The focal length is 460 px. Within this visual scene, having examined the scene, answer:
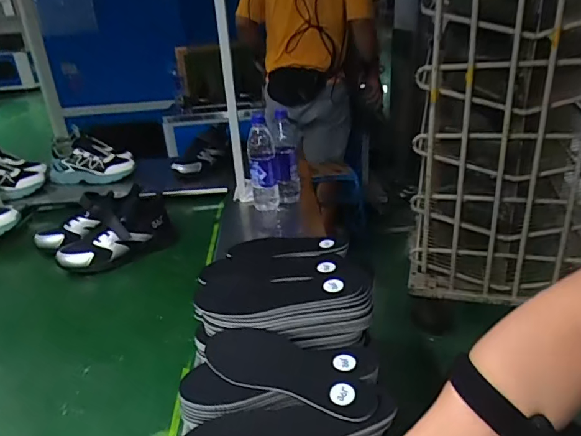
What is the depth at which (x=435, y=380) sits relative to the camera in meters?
1.580

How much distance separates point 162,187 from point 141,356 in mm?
685

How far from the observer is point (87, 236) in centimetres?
99.5

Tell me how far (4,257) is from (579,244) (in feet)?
5.338

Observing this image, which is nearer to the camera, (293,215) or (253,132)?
(253,132)

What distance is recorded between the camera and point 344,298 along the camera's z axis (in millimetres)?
611

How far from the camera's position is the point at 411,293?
165.5 cm

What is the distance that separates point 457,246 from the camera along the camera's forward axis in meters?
1.583

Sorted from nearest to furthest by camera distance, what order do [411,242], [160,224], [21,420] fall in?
[21,420] → [160,224] → [411,242]

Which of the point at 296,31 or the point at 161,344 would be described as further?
the point at 296,31

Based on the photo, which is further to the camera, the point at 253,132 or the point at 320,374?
the point at 253,132

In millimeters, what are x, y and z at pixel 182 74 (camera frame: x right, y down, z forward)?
(-519, -685, 2217)

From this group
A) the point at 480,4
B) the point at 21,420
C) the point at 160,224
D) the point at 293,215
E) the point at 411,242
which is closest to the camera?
the point at 21,420

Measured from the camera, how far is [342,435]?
490 mm

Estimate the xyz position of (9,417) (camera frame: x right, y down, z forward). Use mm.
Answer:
(-382, 271, 621)

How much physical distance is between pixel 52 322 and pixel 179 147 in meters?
1.385

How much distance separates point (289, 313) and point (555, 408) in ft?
1.121

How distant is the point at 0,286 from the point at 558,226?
5.081ft

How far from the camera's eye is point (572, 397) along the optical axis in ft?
0.982

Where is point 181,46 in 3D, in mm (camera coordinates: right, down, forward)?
(-501, -783, 2117)

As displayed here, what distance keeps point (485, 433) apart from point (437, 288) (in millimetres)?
1406

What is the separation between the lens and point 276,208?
110.7 centimetres

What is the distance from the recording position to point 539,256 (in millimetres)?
1523
